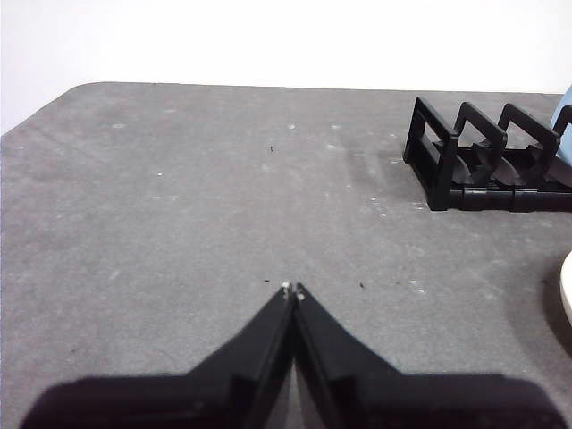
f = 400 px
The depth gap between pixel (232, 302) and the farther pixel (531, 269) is 4.4 cm.
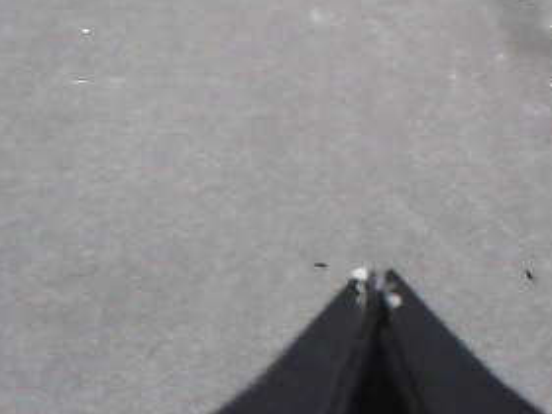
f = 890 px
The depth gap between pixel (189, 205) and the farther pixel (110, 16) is 12.2 cm.
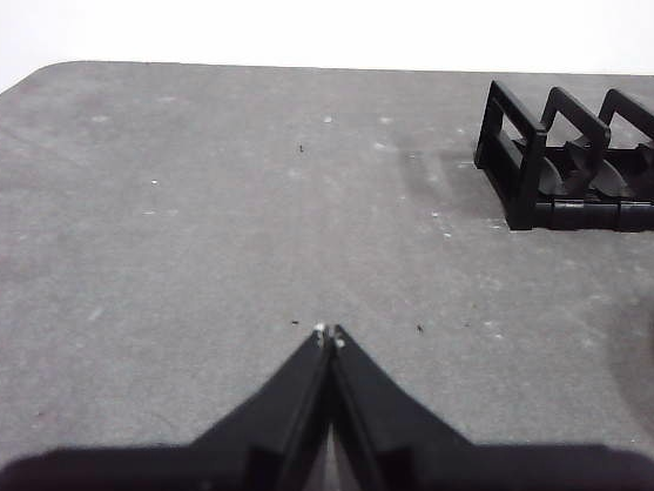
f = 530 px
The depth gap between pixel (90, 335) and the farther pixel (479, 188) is 16.2 cm.
